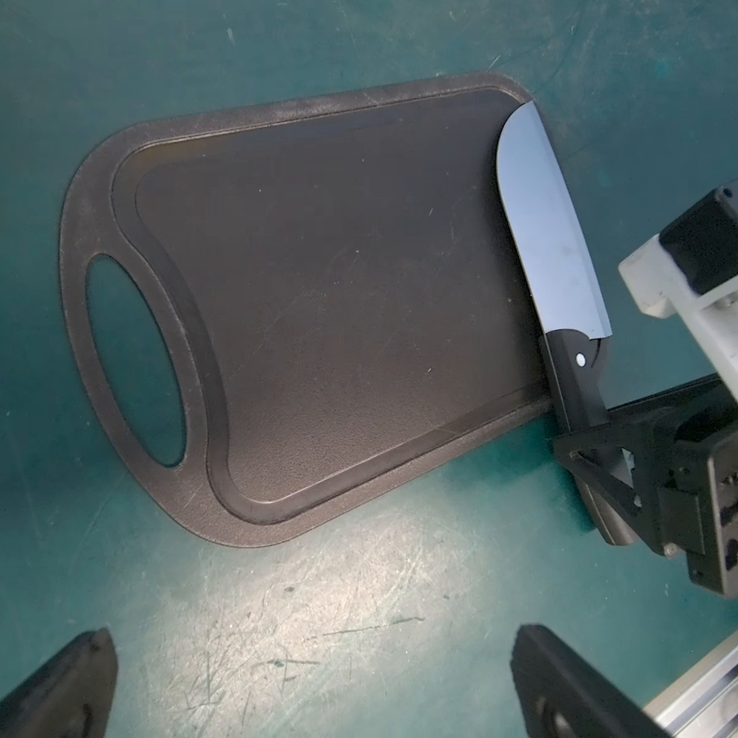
Input: How far is the knife located at (545, 236) from me, looking through this camera? (in centimeters)
Output: I'd estimate 25.7 cm.
Input: Relative to where the hand is now, is the black cutting board located at (341, 307) left or right?
Output: That's right.
Input: Which side of the fingers is the knife located at (545, 236) on, and how far over? (in centimeters)
Output: Probably 14.2 cm right.
Input: fingertips to the black cutting board located at (341, 307), forward component along the approach axis only? (in centimeters)
Output: Roughly 15.5 cm.
